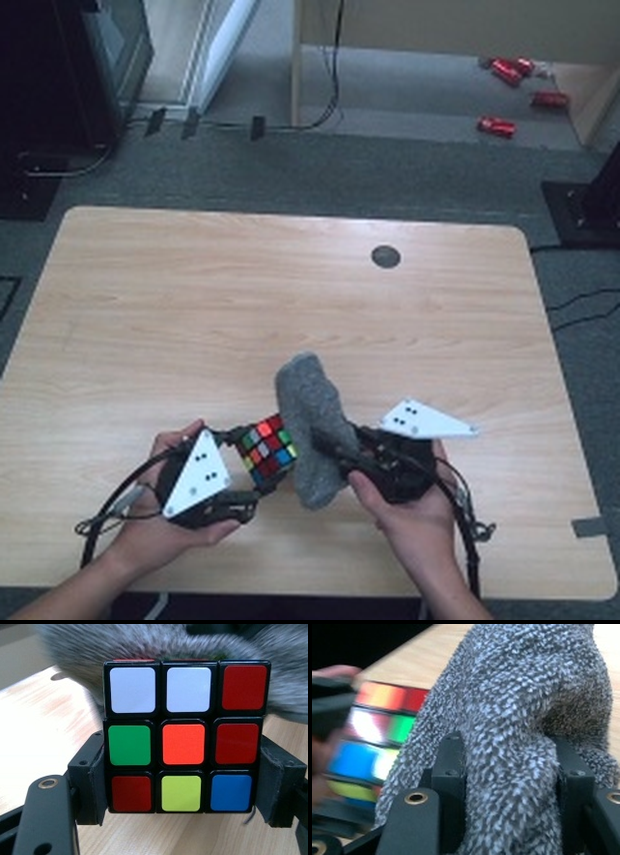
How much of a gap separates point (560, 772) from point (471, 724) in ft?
0.093

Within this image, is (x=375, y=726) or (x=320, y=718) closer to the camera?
(x=375, y=726)

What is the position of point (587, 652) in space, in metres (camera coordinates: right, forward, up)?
(0.038, 0.085, 0.027)

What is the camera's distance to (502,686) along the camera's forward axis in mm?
81

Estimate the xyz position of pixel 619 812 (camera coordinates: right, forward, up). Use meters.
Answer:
(0.037, 0.065, -0.017)

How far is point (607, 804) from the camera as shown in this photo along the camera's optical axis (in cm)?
6.8

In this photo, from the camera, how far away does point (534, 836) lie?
6.8cm

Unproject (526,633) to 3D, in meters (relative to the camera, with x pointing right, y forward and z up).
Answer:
(0.019, 0.086, 0.033)

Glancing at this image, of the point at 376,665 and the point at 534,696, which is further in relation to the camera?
the point at 376,665

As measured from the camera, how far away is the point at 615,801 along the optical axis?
0.225 feet

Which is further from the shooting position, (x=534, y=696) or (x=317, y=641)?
(x=317, y=641)

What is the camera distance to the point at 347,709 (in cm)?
17.4

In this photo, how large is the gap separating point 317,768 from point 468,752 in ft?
0.508

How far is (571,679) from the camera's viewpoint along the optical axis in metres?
0.082

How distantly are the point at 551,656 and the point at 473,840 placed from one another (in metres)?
0.058

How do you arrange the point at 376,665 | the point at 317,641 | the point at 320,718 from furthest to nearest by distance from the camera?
1. the point at 317,641
2. the point at 376,665
3. the point at 320,718

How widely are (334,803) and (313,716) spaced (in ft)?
0.201

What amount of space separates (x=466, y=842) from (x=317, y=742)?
154 millimetres

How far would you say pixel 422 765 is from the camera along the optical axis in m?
0.091

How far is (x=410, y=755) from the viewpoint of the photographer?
9.2 cm

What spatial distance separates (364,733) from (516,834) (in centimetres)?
8.4

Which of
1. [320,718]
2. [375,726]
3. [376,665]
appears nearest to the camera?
[375,726]

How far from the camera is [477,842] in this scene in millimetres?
68
